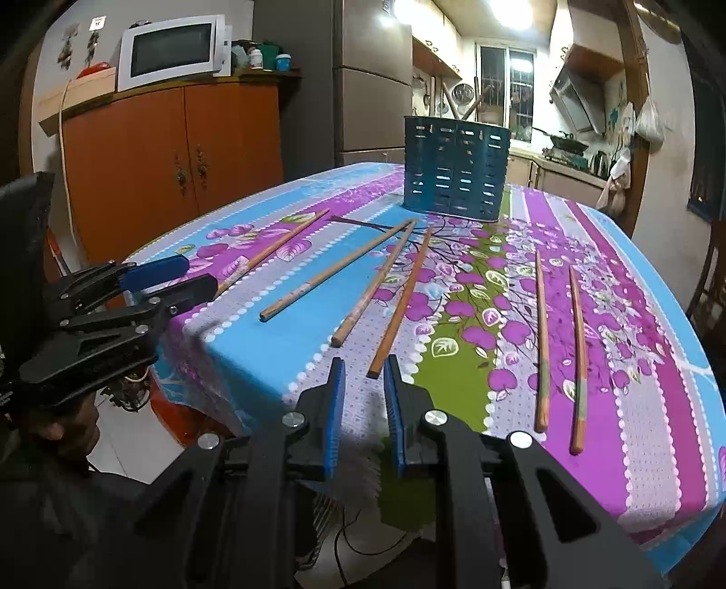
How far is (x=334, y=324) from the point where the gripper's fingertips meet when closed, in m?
0.067

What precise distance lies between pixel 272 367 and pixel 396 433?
0.350ft

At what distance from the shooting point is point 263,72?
2.339 ft

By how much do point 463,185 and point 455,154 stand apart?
0.147ft

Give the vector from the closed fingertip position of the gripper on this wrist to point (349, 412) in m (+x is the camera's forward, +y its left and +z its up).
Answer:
(0.003, 0.009, -0.021)

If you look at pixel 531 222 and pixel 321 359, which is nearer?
pixel 321 359

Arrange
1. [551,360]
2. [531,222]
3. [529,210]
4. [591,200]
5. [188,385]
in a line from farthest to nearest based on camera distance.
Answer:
[591,200] > [529,210] > [531,222] > [188,385] > [551,360]

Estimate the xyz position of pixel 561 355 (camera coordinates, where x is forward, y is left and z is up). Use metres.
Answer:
(0.156, -0.137, -0.039)

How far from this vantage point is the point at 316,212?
39.3 centimetres

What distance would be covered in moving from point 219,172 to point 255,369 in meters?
0.917

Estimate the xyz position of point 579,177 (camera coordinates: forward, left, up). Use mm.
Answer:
(1186, -1296, 735)

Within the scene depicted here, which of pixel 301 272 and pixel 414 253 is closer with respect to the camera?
pixel 301 272

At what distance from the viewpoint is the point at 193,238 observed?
0.340 meters

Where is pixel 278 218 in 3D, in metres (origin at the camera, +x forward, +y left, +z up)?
(0.378, 0.125, 0.117)

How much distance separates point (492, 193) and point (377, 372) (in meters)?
0.318

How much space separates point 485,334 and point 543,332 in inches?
1.80

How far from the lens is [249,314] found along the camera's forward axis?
0.652 feet

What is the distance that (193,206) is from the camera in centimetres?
76.3

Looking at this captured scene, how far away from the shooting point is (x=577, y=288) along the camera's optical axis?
0.216 metres

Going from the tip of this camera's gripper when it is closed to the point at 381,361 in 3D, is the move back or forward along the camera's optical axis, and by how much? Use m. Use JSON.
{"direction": "forward", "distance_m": 0.029}

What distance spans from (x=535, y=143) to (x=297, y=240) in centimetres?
371.8

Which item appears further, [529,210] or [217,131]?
[217,131]

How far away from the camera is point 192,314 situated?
0.652ft

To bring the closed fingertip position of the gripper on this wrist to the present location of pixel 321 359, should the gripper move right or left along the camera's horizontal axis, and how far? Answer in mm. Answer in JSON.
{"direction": "left", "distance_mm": 27}

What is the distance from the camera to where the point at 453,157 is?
1.067 feet

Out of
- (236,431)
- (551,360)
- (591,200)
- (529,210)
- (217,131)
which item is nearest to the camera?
(551,360)

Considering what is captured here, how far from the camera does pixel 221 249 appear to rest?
299 millimetres
